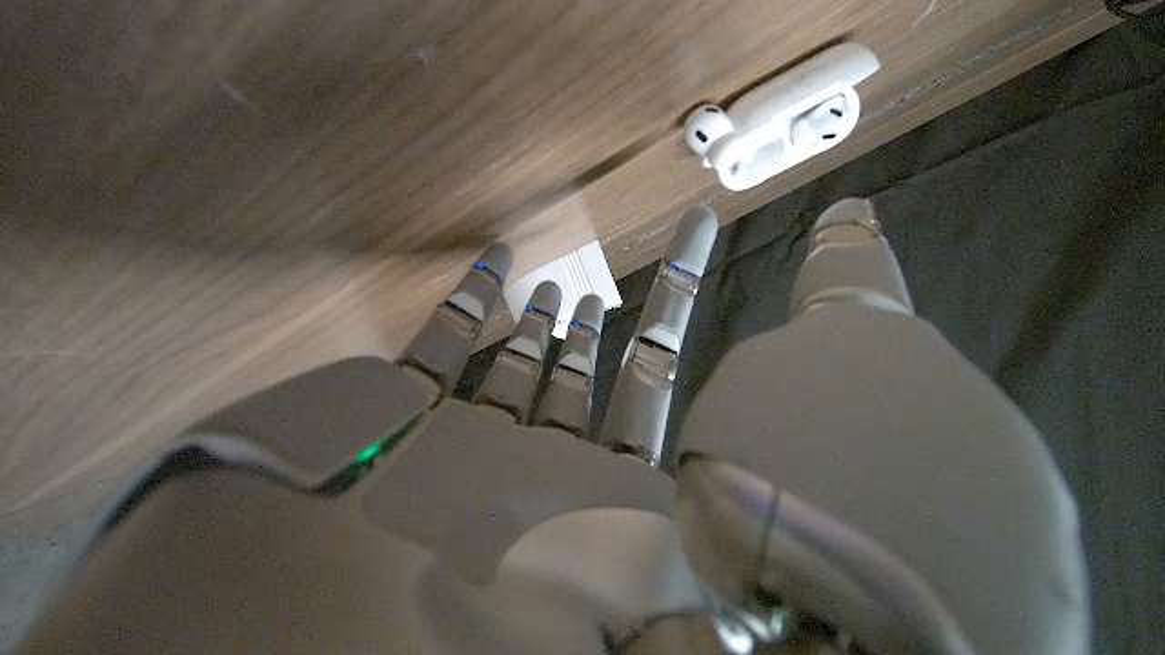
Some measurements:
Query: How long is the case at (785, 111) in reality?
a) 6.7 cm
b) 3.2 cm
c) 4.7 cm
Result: a)
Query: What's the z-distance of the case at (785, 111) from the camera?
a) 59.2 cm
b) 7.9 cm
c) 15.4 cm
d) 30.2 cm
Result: c)
